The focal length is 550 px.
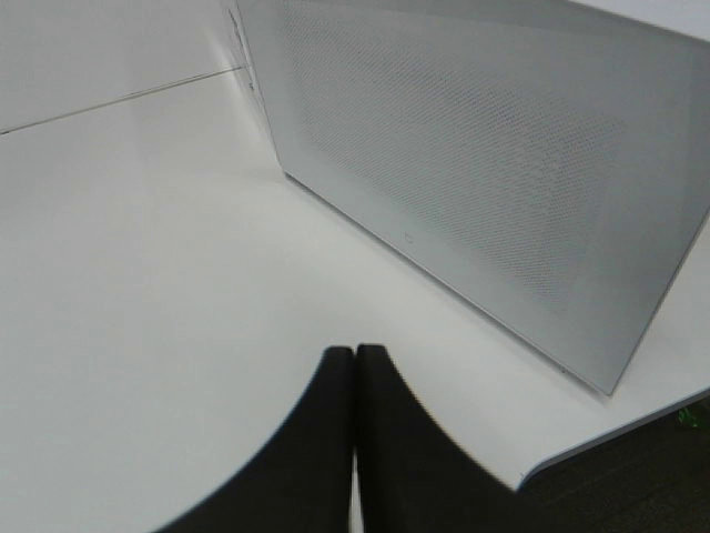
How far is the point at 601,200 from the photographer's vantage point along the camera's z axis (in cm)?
27.3

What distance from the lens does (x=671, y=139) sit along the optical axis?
9.04 inches

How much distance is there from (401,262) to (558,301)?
15.1 centimetres

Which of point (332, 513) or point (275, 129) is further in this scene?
point (275, 129)

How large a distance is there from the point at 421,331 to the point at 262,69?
257mm

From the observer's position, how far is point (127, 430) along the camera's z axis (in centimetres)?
39.0

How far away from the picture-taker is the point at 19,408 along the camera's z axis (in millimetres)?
411

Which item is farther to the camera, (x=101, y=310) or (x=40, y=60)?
(x=40, y=60)

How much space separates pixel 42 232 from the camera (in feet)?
1.770

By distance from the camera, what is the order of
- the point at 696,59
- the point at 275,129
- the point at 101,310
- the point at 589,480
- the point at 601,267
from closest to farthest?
the point at 696,59 → the point at 601,267 → the point at 101,310 → the point at 275,129 → the point at 589,480

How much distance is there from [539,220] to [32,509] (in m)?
0.370

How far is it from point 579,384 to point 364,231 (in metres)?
0.215

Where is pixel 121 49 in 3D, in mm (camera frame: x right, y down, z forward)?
(-313, -261, 747)

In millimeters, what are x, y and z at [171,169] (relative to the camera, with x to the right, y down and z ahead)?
(-193, -78, 585)

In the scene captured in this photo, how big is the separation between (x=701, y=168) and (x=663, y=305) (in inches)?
8.62

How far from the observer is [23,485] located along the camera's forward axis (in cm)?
37.1

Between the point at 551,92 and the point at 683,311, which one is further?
the point at 683,311

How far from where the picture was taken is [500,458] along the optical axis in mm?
351

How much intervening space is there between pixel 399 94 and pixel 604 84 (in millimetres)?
137

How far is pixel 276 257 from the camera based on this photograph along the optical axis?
485 mm

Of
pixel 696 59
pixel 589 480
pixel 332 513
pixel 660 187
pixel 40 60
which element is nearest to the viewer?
pixel 332 513

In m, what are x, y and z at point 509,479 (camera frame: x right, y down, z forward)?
(0.097, 0.147, 0.343)

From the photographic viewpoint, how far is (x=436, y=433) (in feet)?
0.271
